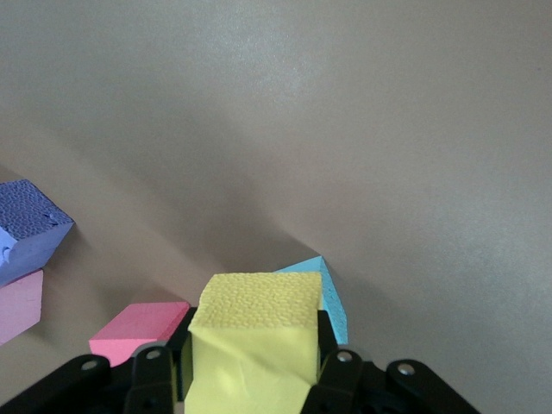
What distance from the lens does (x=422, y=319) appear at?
275mm

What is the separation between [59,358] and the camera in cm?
34.5

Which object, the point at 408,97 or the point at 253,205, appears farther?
the point at 253,205

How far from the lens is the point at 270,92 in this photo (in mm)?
255

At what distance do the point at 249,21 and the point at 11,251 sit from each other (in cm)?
25.3

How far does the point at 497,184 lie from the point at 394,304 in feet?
0.398

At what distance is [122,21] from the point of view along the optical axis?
0.261 m

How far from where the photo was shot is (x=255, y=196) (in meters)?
0.274

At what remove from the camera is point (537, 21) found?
0.218 metres

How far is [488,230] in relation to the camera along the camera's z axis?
0.251 meters

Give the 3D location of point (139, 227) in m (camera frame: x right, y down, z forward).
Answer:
(-0.124, 0.015, 0.298)

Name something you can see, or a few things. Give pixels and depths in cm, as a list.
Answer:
- yellow cube (254, 341): 13.2 cm

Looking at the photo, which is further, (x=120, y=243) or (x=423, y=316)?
(x=120, y=243)

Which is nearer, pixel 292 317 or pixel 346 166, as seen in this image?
pixel 292 317

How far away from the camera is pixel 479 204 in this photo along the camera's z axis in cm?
24.8

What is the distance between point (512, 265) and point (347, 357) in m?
0.210

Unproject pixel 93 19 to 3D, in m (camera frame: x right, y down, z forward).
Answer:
(-0.148, -0.153, 0.264)

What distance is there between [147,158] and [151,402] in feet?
0.761
